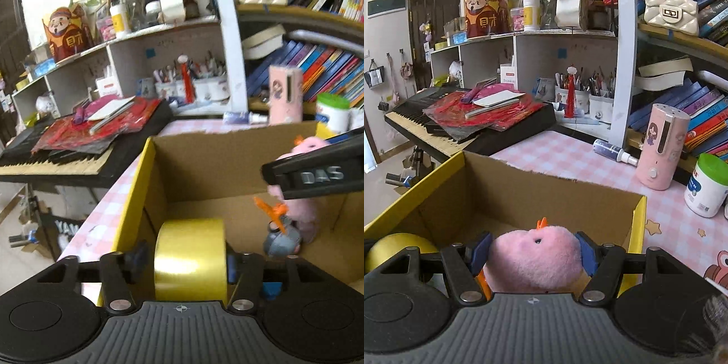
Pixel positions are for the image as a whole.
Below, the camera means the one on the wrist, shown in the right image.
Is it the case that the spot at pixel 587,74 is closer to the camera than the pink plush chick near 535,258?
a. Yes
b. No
b.
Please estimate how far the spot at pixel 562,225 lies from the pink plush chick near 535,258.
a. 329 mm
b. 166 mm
b.
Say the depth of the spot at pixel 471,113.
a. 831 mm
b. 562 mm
b.
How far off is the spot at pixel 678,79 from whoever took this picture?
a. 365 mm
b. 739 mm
a.
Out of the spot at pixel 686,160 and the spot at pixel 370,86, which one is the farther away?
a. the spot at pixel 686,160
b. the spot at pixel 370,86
b.
